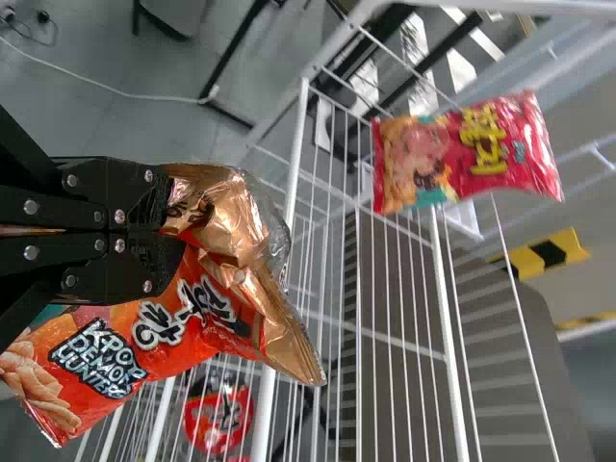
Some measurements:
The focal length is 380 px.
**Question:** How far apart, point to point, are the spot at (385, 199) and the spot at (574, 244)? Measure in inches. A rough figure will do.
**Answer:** 49 inches

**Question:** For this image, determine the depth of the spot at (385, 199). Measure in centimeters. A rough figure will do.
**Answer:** 50 centimeters

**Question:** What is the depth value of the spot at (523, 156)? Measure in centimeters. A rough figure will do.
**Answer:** 44 centimeters

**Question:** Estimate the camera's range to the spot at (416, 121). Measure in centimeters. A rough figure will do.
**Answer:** 51 centimeters

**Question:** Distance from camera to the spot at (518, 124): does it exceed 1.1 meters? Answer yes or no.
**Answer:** no

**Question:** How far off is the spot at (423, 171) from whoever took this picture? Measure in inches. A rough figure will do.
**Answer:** 19 inches

